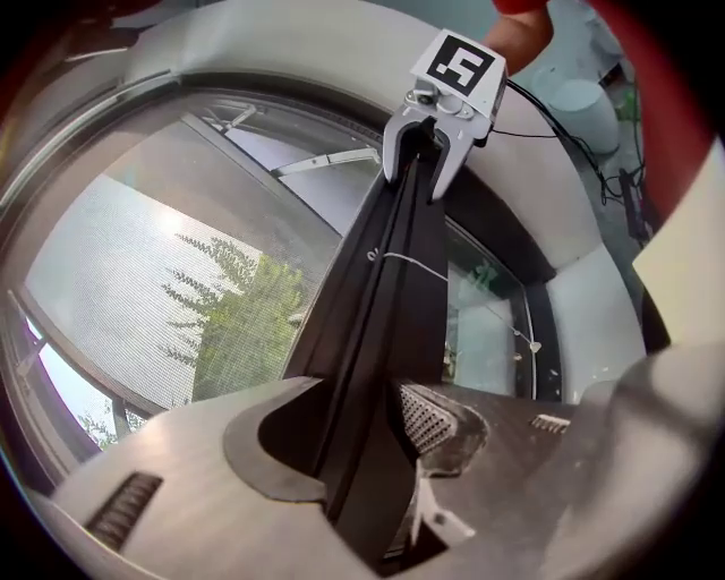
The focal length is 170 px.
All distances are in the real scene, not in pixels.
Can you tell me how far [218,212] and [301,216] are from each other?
0.823ft

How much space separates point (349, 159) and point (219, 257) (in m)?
0.394

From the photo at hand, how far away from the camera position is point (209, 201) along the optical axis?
1.051 feet

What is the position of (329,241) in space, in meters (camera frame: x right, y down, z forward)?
(-0.106, -0.175, 0.585)

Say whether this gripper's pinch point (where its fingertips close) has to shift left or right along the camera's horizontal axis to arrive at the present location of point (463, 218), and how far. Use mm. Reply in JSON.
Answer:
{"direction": "right", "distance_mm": 301}

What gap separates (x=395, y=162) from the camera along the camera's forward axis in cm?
18.7

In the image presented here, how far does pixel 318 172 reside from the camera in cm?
41.4

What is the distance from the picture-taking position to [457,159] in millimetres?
154

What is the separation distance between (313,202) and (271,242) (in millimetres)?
191

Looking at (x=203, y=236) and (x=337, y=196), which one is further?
(x=337, y=196)

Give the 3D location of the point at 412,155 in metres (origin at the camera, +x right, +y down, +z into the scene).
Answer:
(0.077, -0.194, 0.201)

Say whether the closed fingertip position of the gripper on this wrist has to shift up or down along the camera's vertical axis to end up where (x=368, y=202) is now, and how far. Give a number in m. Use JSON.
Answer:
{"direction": "up", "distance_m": 0.136}

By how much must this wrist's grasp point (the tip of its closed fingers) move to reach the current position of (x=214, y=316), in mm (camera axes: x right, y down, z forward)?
(-332, 4, 205)

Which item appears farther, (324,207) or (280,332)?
(324,207)

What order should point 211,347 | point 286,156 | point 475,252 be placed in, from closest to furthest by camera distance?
point 211,347
point 286,156
point 475,252

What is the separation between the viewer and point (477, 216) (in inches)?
16.57

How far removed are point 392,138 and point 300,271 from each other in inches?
15.87

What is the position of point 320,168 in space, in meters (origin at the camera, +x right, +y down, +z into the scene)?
(-0.106, -0.335, 0.400)

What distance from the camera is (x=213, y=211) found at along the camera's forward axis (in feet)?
1.078

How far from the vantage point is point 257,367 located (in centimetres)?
36.4

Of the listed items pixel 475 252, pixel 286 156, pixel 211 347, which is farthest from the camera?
pixel 475 252

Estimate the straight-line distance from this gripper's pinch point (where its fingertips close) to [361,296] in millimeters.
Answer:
51

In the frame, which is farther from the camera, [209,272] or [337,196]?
[337,196]

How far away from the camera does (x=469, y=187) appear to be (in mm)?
365

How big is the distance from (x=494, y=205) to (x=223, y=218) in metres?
0.728

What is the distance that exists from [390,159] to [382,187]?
0.227ft

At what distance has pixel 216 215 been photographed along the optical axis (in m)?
0.334
